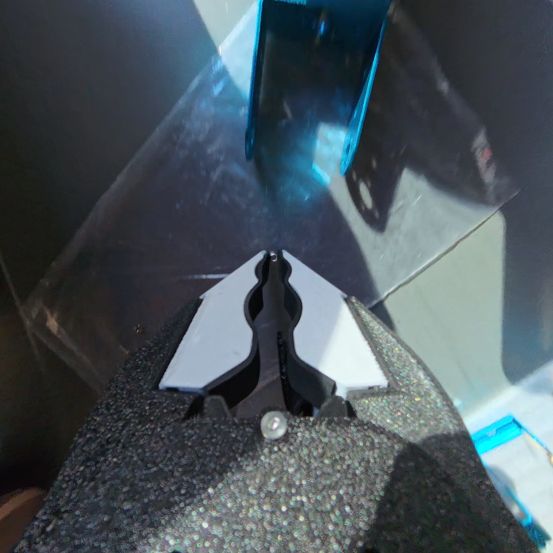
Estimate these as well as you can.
Prompt: Would you say the spot at [418, 323] is behind the spot at [260, 189], depth-wise, from the camera's view?
Response: yes

Prompt: Depth to the spot at [428, 158], please.
Response: 13.9cm

Prompt: In this image, which is closer: the spot at [499, 26] or the spot at [121, 401]?
Response: the spot at [121, 401]

Prompt: I'd like the distance from the camera to the spot at [545, 429].
Response: 19.9cm

Prompt: So how far away from us is the spot at [334, 64] in this picture?
Response: 12.5cm

Prompt: Measure the spot at [121, 401] to the spot at [499, 26], straight line.
Response: 23.2cm

